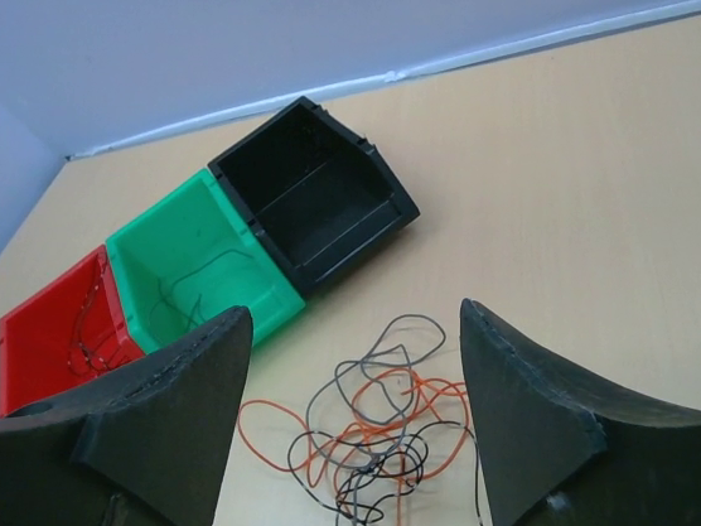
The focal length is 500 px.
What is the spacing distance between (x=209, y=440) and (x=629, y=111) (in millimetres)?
441

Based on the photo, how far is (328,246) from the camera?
1.334ft

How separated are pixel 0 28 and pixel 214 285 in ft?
1.678

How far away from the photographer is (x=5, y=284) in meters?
0.675

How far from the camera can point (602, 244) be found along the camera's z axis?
1.164ft

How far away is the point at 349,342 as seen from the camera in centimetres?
39.7

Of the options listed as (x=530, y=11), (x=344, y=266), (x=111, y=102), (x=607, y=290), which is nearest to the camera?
(x=607, y=290)

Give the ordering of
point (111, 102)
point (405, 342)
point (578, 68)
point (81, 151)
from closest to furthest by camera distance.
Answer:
point (405, 342), point (578, 68), point (111, 102), point (81, 151)

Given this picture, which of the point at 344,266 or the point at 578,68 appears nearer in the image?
the point at 344,266

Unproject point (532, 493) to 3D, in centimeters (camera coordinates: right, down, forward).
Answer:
(3.1, 3.9, 8.3)

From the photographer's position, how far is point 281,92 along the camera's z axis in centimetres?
67.4

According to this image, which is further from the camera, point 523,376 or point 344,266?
point 344,266

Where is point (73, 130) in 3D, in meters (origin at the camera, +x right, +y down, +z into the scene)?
(-0.455, -0.218, 0.827)

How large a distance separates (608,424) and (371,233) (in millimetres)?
354

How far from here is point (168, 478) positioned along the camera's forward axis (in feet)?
0.297

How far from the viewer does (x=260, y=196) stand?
0.527m

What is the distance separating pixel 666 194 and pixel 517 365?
1.114 ft

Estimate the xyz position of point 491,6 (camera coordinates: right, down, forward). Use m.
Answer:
(0.151, -0.276, 0.520)

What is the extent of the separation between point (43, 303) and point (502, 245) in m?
0.422

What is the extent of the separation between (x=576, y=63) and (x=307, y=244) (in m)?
0.321

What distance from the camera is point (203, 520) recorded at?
108mm

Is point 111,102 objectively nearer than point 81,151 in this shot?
Yes

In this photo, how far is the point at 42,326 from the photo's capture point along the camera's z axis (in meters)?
0.488
